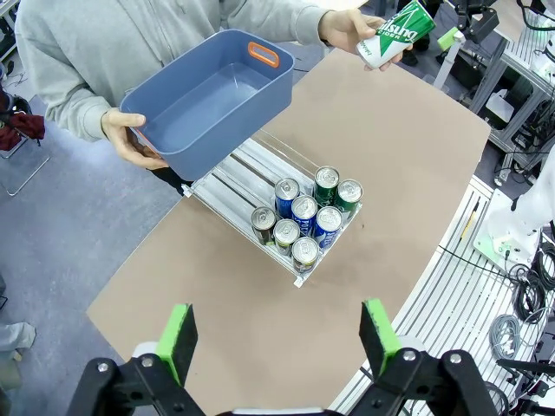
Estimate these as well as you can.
Operator: How do the point at (211, 40) and the point at (65, 327) compare, which is closer to the camera?
Robot: the point at (211, 40)
Operator: checking depth order, the point at (241, 389) or the point at (105, 13) nearer the camera?
Robot: the point at (105, 13)
Operator: What's the range from the camera to the point at (179, 90), in cm?
Robot: 56.0 cm
Operator: What's the depth of the point at (91, 312) in this frame, in cm?
Robot: 67.6 cm
Operator: Is the point at (70, 267) in excess of 300 cm from the lens? Reply YES or NO.
Robot: NO
